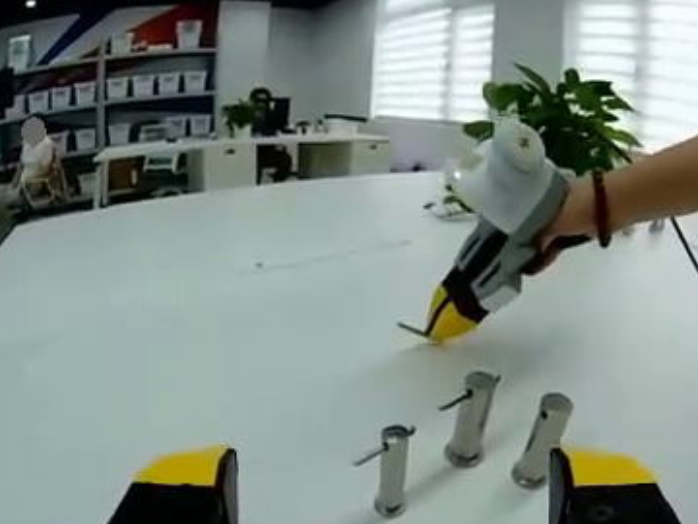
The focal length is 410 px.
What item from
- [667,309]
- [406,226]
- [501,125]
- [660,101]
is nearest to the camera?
[501,125]

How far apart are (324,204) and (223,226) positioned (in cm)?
25.9

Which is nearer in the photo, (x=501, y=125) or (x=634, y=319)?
(x=501, y=125)

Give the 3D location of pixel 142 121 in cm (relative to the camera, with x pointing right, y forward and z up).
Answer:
(-259.6, 443.6, 174.2)

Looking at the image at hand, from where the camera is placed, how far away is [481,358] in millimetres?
360

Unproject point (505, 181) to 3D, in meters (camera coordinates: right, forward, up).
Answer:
(0.105, 0.261, 0.055)

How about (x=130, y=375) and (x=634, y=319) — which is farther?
(x=634, y=319)

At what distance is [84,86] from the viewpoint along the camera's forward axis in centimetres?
391.3

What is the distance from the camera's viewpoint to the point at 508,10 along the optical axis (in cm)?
257.0

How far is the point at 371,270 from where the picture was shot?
1.825ft

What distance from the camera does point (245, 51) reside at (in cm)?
488.5

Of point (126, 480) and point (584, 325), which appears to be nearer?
point (126, 480)

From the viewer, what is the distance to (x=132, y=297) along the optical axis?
464 millimetres

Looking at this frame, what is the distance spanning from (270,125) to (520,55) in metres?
2.23

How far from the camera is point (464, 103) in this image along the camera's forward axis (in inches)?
128.72

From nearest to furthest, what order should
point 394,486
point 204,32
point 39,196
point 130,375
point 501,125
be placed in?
point 394,486 < point 501,125 < point 130,375 < point 39,196 < point 204,32

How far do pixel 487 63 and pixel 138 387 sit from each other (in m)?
3.42

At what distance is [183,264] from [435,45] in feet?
12.05

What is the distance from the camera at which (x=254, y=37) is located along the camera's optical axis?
489.6cm

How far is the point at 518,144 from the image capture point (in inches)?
9.58

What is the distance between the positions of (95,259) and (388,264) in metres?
0.48

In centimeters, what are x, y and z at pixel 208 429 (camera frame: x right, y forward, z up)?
(-10.4, 26.7, -11.9)

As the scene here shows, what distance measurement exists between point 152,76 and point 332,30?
2434 mm
